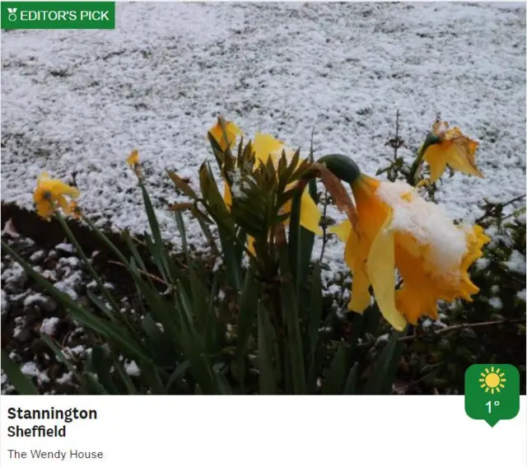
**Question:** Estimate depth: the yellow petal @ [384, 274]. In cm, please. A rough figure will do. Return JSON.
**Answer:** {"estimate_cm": 32}

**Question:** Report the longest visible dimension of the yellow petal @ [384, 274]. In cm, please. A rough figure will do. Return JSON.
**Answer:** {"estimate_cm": 4}

